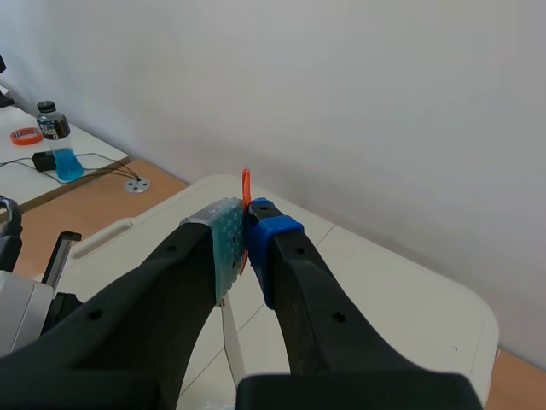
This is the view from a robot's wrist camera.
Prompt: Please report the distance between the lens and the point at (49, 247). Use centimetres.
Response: 77.8 centimetres

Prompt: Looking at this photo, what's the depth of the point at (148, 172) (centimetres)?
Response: 104.0 centimetres

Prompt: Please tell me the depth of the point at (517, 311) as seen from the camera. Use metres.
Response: 0.613 metres

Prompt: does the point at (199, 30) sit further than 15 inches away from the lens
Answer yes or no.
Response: yes

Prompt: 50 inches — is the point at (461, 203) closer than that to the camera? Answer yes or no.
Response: yes

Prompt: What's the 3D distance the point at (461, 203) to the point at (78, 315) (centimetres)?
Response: 62.1 centimetres

